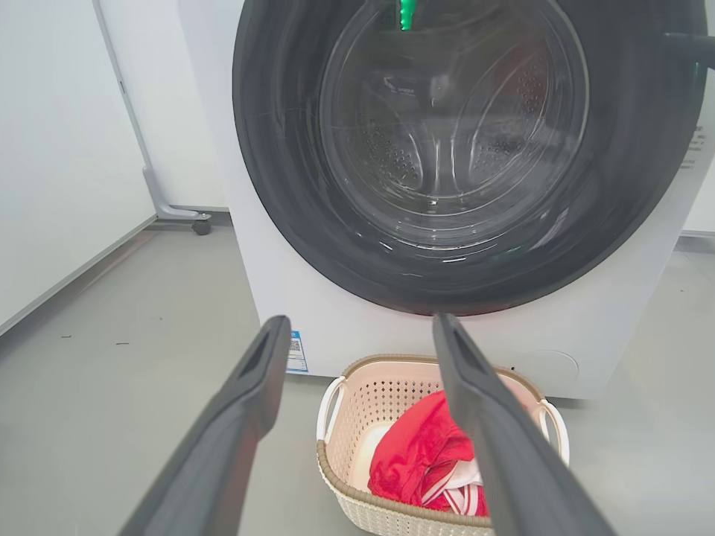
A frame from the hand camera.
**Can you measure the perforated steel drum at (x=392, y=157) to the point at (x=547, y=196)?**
about 19.4 centimetres

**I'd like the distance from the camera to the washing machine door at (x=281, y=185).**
about 45.0 centimetres

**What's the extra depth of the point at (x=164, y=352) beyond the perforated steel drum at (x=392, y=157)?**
about 27.7 centimetres

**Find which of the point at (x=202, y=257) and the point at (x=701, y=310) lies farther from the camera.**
the point at (x=202, y=257)

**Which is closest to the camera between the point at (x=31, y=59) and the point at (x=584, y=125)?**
the point at (x=584, y=125)

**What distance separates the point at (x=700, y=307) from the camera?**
about 81.0 centimetres

